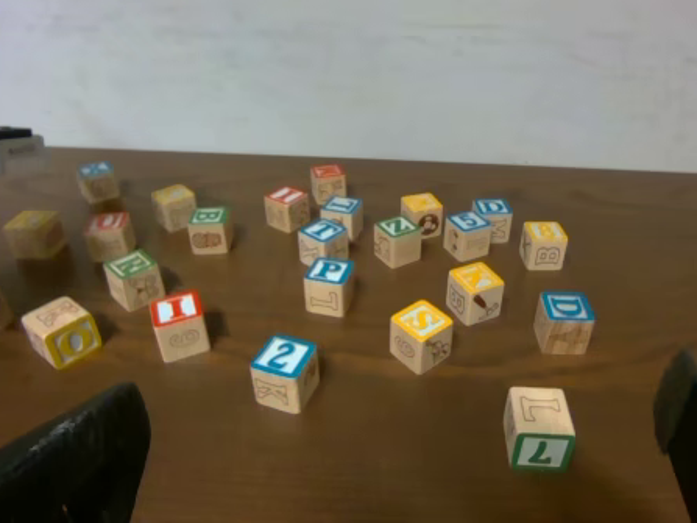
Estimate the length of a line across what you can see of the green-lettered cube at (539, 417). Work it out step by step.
Actual span ≈ 4.1 cm
Opposite edges: (539, 387), (539, 469)
Span in the image = 469 − 387 = 82 px
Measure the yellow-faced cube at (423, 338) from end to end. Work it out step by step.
Actual span ≈ 4.1 cm
Opposite edges: (397, 312), (443, 358)
Span in the image = √((443 − 397)² + (358 − 312)²) = 65 px
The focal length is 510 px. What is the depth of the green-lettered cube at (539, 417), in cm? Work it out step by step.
Depth = focal length × actual span ÷ span in the image = 510 × 4.1 ÷ 82 = 25.5 cm
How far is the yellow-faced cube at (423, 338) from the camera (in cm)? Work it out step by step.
Depth = focal length × actual span ÷ span in the image = 510 × 4.1 ÷ 65 = 32.2 cm
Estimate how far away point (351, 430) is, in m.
0.283
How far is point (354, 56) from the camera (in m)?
0.553
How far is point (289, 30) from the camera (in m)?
0.543
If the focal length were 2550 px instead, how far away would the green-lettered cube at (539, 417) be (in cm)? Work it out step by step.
Depth = focal length × actual span ÷ span in the image = 2550 × 4.1 ÷ 82 = 127.5 cm
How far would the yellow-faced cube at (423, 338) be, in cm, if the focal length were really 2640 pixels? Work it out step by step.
Depth = focal length × actual span ÷ span in the image = 2640 × 4.1 ÷ 65 = 166.5 cm
